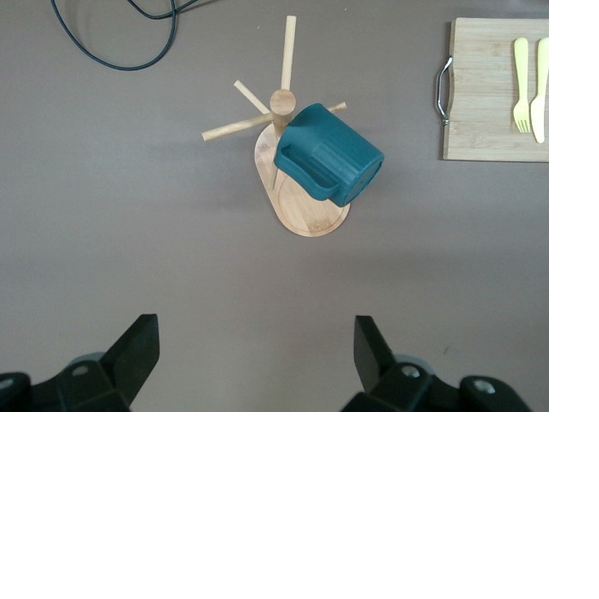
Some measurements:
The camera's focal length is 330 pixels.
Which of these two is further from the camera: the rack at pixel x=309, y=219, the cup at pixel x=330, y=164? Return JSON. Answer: {"estimate": "rack"}
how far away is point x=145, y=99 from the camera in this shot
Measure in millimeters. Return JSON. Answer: {"estimate_mm": 593}
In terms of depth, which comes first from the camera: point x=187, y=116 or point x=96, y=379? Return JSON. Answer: {"estimate": "point x=96, y=379"}
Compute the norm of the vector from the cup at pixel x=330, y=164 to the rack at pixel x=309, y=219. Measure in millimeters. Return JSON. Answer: {"estimate_mm": 266}
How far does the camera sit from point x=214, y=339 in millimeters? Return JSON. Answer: {"estimate_mm": 630}
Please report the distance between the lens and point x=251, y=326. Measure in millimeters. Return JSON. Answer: {"estimate_mm": 627}
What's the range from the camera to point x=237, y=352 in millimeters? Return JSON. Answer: {"estimate_mm": 631}
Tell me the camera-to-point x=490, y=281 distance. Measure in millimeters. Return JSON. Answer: {"estimate_mm": 615}
